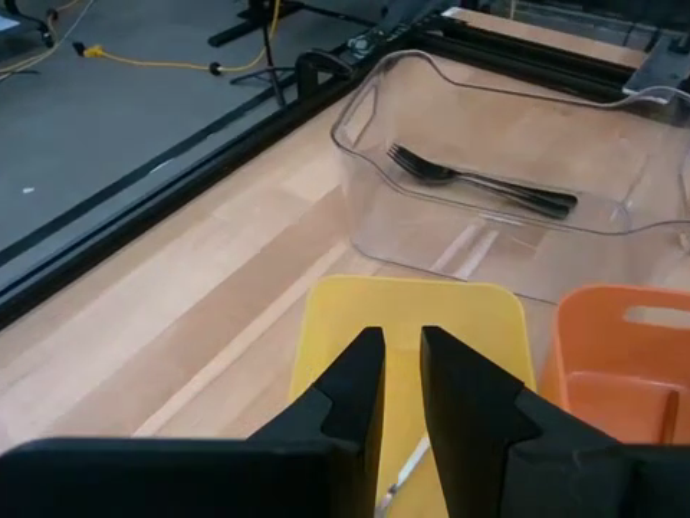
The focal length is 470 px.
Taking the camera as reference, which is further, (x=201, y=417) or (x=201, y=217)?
(x=201, y=217)

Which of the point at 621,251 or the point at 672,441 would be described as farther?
the point at 621,251

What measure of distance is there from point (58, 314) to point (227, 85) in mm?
2287

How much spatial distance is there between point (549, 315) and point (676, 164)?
0.836ft

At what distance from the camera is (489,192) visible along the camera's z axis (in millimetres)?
443

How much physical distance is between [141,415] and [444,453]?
0.274 metres

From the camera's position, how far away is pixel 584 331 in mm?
289

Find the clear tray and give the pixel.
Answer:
(523,144)

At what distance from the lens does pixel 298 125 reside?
52.9cm

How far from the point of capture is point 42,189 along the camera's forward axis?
73.19 inches

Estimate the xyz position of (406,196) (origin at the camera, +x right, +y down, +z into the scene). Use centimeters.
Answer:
(5.8, -5.9, 44.3)

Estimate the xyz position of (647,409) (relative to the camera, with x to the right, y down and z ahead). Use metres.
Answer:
(0.194, 0.096, 0.290)

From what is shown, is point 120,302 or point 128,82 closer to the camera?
point 120,302

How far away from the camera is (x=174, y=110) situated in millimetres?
2250

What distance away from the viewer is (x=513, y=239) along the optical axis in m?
0.400

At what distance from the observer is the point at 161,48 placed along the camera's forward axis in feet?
8.977

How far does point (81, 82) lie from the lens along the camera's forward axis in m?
2.453

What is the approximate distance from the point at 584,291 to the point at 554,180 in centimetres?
22.3
